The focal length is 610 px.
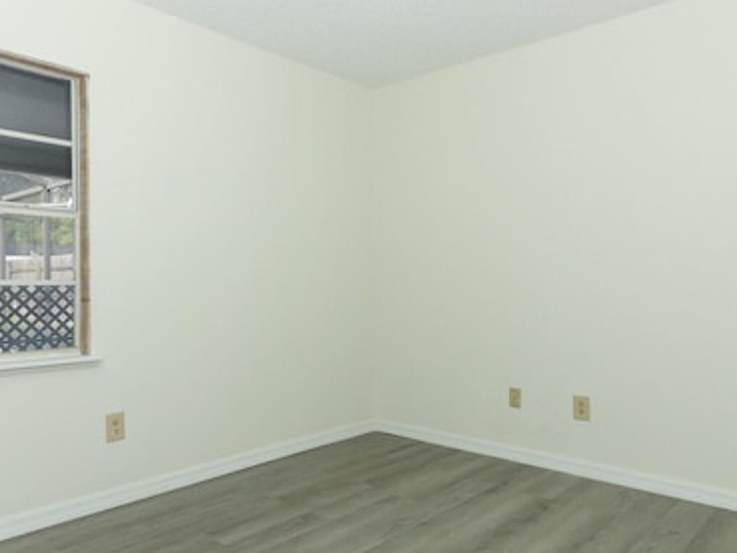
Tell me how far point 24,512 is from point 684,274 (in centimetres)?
307

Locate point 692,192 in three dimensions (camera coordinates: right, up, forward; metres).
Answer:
(1.50, 0.39, 2.89)

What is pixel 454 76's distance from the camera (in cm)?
375

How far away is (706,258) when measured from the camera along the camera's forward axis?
9.35 ft

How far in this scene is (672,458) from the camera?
2.94m

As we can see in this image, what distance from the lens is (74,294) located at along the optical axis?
2.69 meters

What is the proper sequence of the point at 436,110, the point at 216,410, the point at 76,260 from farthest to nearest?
the point at 436,110 → the point at 216,410 → the point at 76,260

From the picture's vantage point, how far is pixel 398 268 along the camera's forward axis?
13.3ft

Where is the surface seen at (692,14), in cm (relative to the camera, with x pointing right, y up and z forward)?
(149, 121, 289)

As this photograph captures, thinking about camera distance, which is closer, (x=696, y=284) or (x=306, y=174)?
(x=696, y=284)

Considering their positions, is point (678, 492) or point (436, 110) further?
point (436, 110)

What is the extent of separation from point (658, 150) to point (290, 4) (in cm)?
189

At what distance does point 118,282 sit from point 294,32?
1.58 meters

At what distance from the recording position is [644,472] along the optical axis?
3.02 metres

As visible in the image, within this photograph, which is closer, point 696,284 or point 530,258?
point 696,284

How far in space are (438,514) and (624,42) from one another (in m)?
2.44

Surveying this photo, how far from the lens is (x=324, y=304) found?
3.83 meters

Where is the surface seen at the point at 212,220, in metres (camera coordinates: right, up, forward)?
(-0.82, 0.29, 3.18)

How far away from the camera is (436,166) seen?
3.85 metres

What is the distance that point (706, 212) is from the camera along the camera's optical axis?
9.37 ft

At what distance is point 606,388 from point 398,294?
4.68ft

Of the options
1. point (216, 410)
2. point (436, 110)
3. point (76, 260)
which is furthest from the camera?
point (436, 110)

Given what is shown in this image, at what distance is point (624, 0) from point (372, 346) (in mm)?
2462
